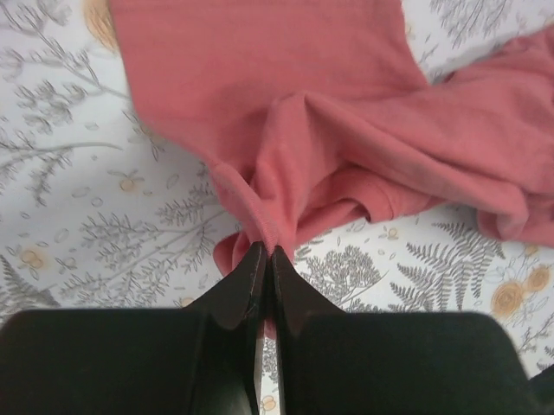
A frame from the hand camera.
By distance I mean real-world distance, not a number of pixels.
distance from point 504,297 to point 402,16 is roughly 28.2 cm
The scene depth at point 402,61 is 25.0 cm.
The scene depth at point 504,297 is 33.5 cm.
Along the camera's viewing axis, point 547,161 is 23.9 cm out.
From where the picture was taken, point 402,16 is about 24.4 cm away.
